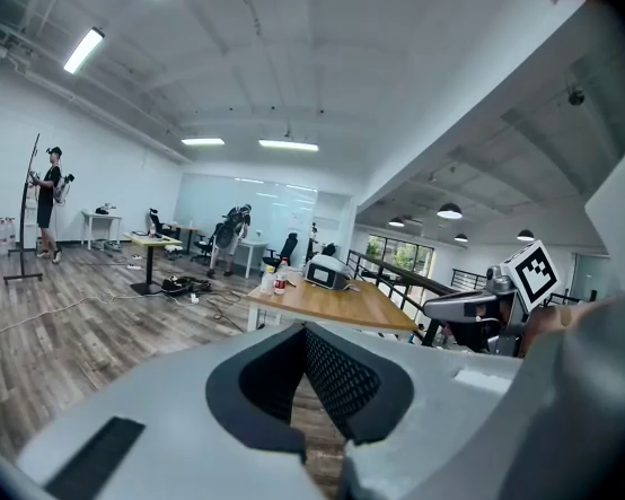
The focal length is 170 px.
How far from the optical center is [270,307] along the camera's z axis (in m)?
0.945

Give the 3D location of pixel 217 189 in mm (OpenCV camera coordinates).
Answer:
(-2825, -1783, 4432)

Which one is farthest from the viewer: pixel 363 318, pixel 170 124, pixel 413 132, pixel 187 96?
pixel 170 124

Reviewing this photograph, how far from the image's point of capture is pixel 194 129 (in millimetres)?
3670

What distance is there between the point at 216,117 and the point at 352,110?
3.314 m

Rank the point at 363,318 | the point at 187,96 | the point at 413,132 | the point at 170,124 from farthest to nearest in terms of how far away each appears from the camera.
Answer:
1. the point at 170,124
2. the point at 187,96
3. the point at 413,132
4. the point at 363,318

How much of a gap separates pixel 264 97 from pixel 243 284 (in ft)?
12.785

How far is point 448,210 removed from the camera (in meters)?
2.898

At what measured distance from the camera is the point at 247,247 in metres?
4.502

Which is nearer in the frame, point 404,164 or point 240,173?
point 404,164

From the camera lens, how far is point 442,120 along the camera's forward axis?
3.289 ft

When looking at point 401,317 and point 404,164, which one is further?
point 404,164

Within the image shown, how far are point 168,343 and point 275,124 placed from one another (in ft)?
14.501

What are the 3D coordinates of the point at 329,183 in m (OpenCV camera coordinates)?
(0.472, -1.756, 4.285)

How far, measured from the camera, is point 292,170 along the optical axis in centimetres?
431.8

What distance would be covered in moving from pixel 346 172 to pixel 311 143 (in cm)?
155.9

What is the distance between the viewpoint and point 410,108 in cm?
161.6

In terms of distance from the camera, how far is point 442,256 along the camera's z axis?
686.3 centimetres

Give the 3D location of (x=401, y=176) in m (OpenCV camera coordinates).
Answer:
(1.205, -0.970, 2.040)

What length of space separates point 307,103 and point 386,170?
7.128 ft

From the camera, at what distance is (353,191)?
4258 mm

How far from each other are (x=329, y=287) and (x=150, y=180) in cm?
557.3

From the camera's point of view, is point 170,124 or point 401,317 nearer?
point 401,317
